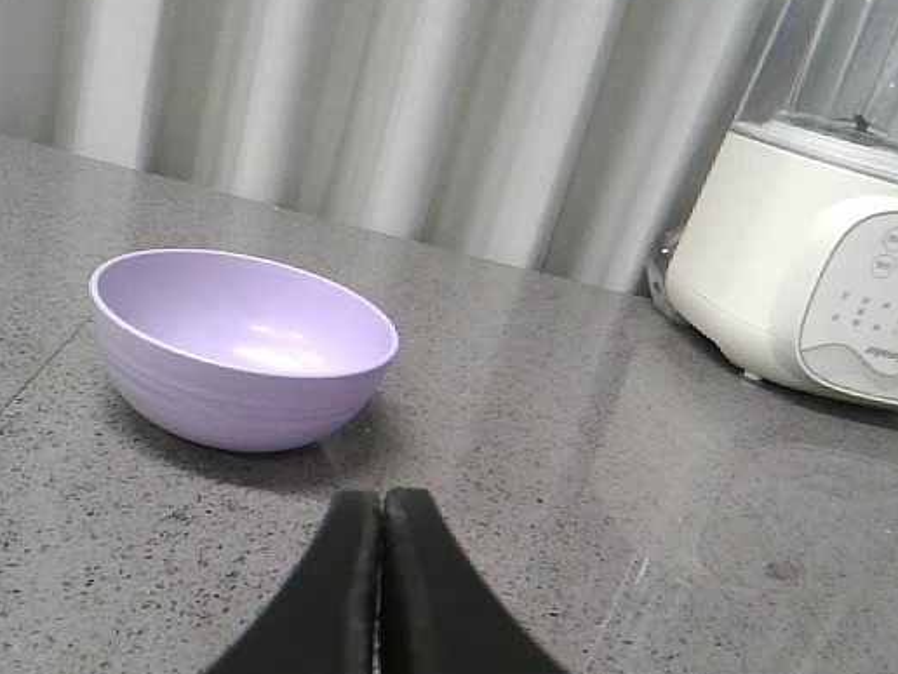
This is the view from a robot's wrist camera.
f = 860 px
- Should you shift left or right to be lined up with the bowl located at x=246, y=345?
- Left.
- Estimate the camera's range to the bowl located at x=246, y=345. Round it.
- 17 inches.
